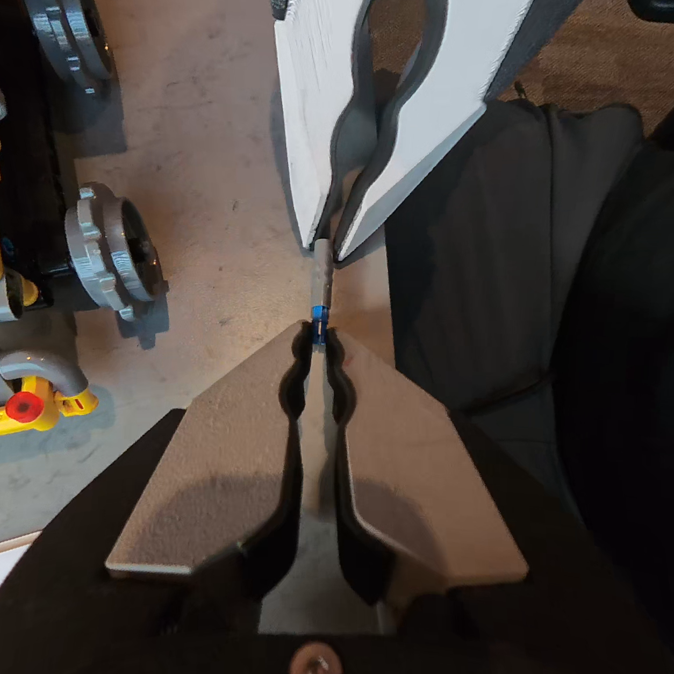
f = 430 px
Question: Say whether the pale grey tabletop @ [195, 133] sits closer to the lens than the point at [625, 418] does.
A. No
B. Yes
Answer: B

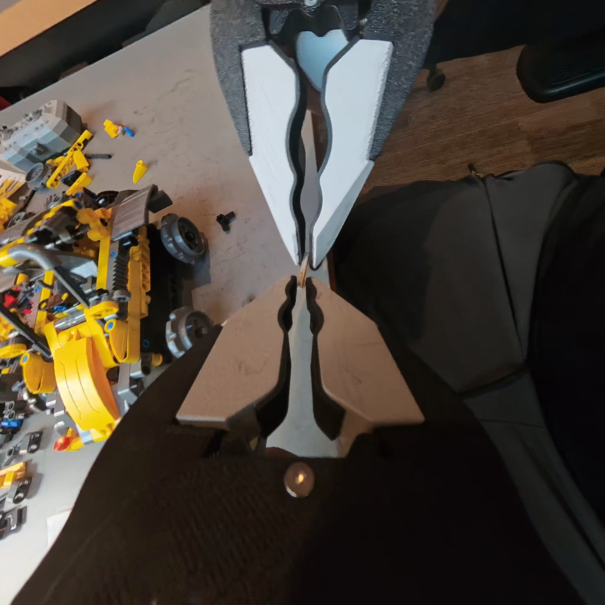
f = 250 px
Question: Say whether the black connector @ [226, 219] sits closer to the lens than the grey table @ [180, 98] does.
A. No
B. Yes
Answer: B

